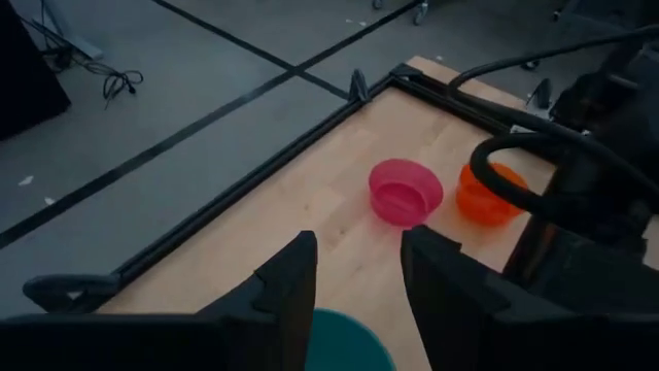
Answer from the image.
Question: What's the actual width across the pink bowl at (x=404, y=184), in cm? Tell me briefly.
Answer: The width across the pink bowl at (x=404, y=184) works out to 11.8 centimeters.

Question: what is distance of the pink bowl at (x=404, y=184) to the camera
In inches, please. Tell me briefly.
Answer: Measured from the camera, the pink bowl at (x=404, y=184) is 22.6 inches away.

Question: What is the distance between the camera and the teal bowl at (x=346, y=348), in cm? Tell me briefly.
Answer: The teal bowl at (x=346, y=348) has a depth from the camera of 31.1 centimeters.

